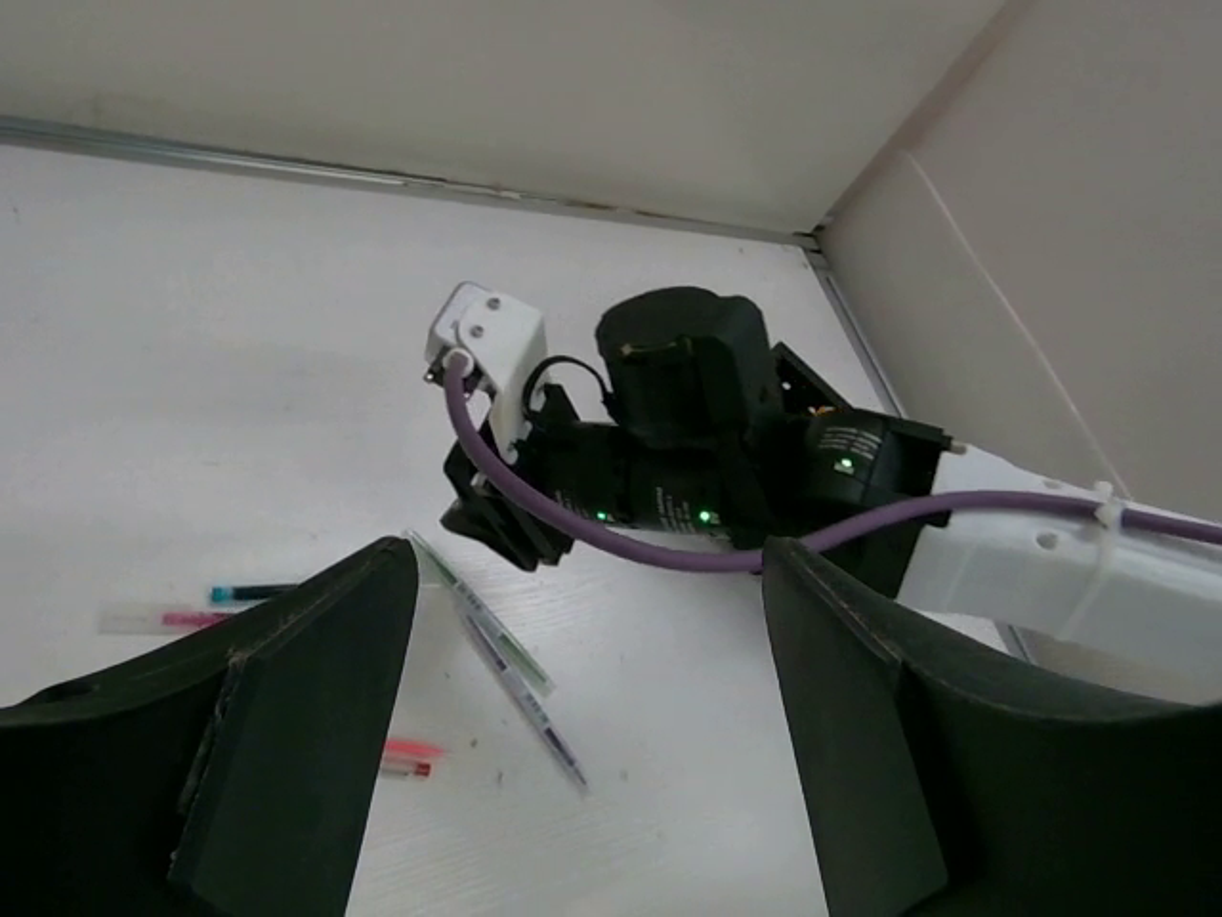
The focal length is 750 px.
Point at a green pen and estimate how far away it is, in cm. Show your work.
Pixel: (482, 616)
Edges: (404, 532), (550, 692)
Apparent size = √((550 - 404)² + (692 - 532)²) = 217 px
Physical size ≈ 15.1 cm
Depth = focal length × physical size / apparent size = 750 × 15.1 / 217 = 52.2 cm
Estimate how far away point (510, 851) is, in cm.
45.7
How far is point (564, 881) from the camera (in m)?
0.462
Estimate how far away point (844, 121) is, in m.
0.843
